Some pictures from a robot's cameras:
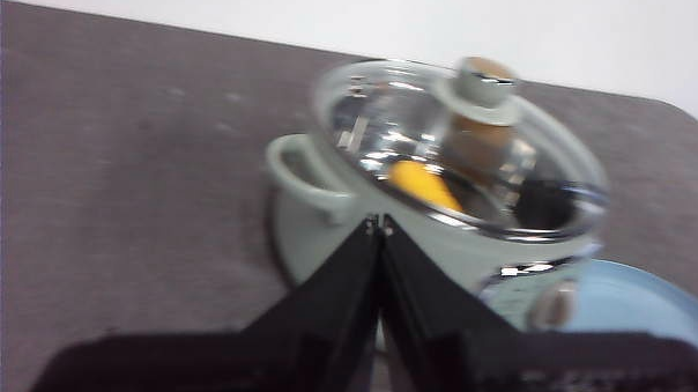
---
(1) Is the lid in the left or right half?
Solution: Right.
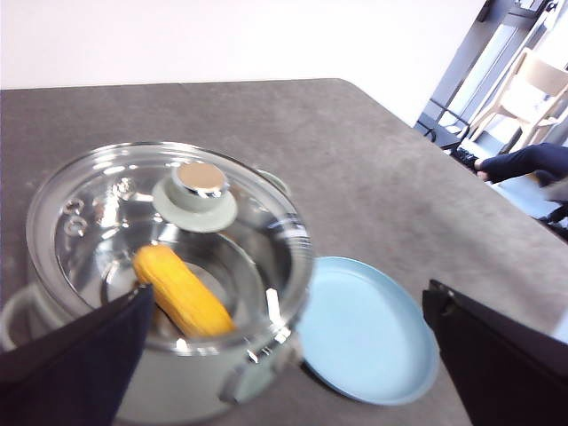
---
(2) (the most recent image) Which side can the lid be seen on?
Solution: Left.
